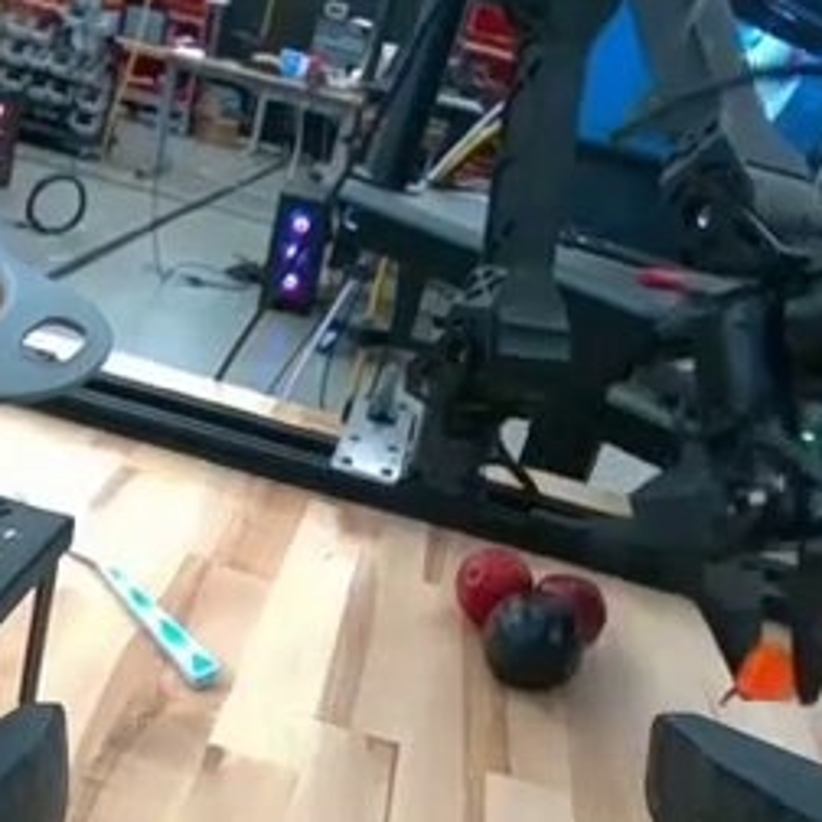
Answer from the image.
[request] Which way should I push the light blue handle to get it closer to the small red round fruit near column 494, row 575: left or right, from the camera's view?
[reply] right
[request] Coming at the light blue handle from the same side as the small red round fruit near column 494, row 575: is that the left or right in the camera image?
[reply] right
